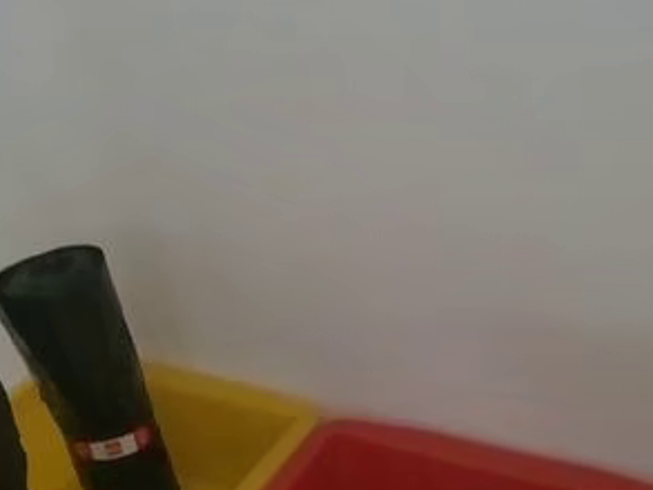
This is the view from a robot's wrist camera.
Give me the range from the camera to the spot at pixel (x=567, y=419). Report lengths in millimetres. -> 353 millimetres
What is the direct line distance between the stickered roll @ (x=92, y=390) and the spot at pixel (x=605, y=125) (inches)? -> 9.3 inches
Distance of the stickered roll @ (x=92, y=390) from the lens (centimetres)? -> 38.1 centimetres
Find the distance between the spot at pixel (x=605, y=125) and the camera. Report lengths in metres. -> 0.290 metres
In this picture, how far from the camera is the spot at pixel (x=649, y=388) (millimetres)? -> 327 millimetres
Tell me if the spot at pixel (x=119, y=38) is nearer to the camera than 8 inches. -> nope
